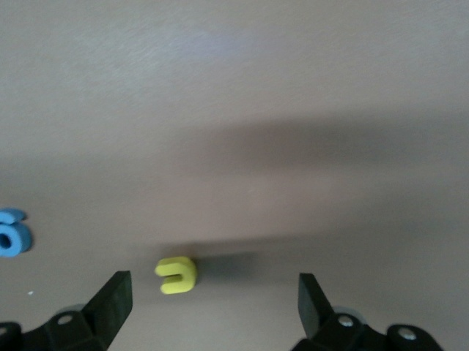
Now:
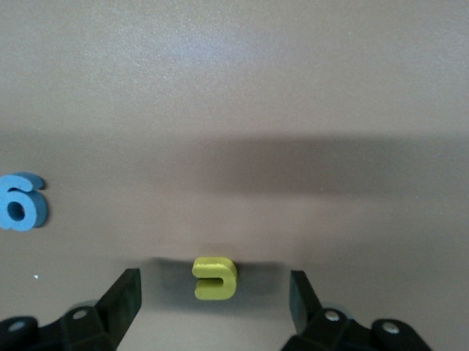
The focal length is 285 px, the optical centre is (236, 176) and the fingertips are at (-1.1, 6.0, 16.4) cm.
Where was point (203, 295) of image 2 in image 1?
[168, 289]
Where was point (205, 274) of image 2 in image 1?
[167, 272]
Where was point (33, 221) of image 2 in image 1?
[19, 247]
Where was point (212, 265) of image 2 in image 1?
[172, 264]
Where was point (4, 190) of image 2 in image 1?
out of view
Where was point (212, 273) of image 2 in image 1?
[172, 271]
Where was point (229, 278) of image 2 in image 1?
[186, 273]
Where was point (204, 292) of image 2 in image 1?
[169, 287]
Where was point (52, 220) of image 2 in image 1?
[36, 243]
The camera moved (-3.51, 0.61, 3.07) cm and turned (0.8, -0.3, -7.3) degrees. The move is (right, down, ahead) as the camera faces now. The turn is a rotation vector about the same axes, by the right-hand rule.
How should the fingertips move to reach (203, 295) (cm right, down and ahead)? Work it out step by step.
Same point in image 1: (168, 289)
Lens distortion: small
Without the rotation = (168, 289) rotated by (-0.8, 0.3, 7.3) degrees = (155, 284)
Disparity in x = 155 - 203 = -48 px
Pixels from centre = 155 - 236 = -81 px
Depth = (focal length · move right - pixels from centre · move ahead) / disparity = (285 · (-3.51) - (-81) · 3.07) / (-48) = (-1000.35 - (-248.67)) / (-48) = -751.68 / (-48) = 15.7 cm
Right of the camera = (x - centre x) · depth / focal length = (203 - 236) · 15.7 / 285 = -1.8 cm
Down from the camera = (y - centre y) · depth / focal length = (295 - 176) · 15.7 / 285 = 6.6 cm
From the fingertips = (right, down, depth) - fingertips = (-1.8, 6.6, 15.7) - (-1.1, 6.0, 16.4) = (-0.7, 0.6, -0.7) cm
Is that point where the fingertips would close? yes
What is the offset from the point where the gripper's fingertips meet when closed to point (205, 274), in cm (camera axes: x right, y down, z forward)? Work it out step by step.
Same point in image 1: (167, 272)
Lens distortion: small
Without the rotation = (167, 272) rotated by (-0.8, 0.3, 7.3) degrees = (156, 267)
Disparity in x = 156 - 205 = -49 px
Pixels from centre = 156 - 236 = -80 px
Depth = (focal length · move right - pixels from centre · move ahead) / disparity = (285 · (-3.51) - (-80) · 3.07) / (-49) = (-1000.35 - (-245.6)) / (-49) = -754.75 / (-49) = 15.4 cm
Right of the camera = (x - centre x) · depth / focal length = (205 - 236) · 15.4 / 285 = -1.7 cm
Down from the camera = (y - centre y) · depth / focal length = (274 - 176) · 15.4 / 285 = 5.3 cm
From the fingertips = (right, down, depth) - fingertips = (-1.7, 5.3, 15.4) - (-1.1, 6.0, 16.4) = (-0.6, -0.7, -1.0) cm
Is that point where the fingertips would close? yes
